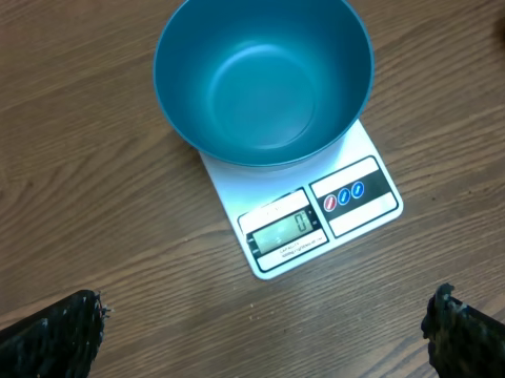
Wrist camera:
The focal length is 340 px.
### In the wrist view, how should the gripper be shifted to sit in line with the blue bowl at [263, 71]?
Centering the claw on the blue bowl means moving it 0.5 cm to the left and 3.0 cm up.

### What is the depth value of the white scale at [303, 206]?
The scene depth at the white scale is 31.3 cm.

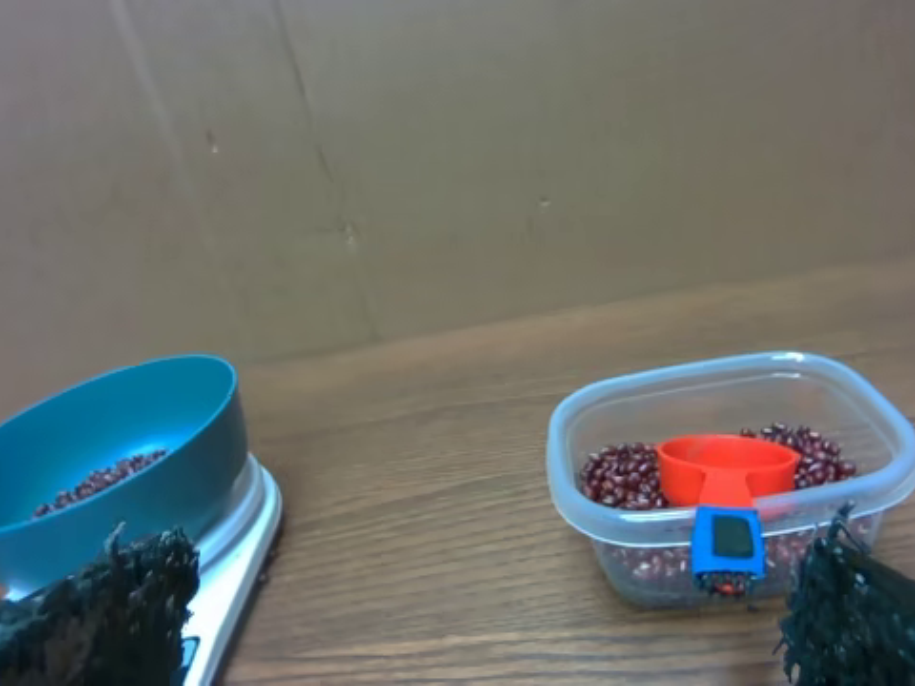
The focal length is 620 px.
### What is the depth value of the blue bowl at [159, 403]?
The scene depth at the blue bowl is 43.3 cm.

